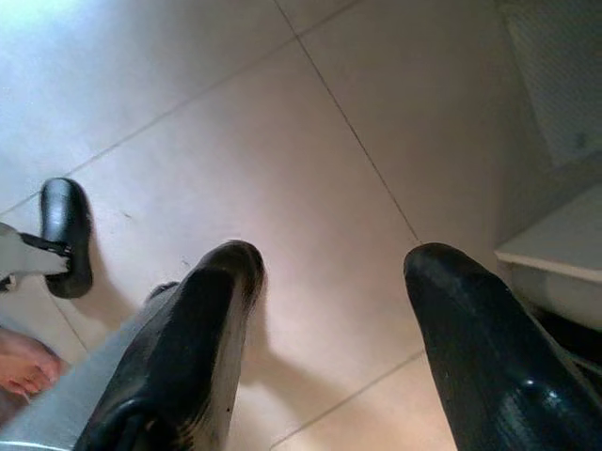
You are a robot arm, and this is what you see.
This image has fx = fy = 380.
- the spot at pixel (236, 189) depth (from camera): 63 centimeters
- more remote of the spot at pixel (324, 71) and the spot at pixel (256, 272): The spot at pixel (324, 71)
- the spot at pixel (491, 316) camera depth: 6 centimeters
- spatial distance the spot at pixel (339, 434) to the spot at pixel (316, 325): 21 centimeters
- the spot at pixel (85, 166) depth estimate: 61 centimeters
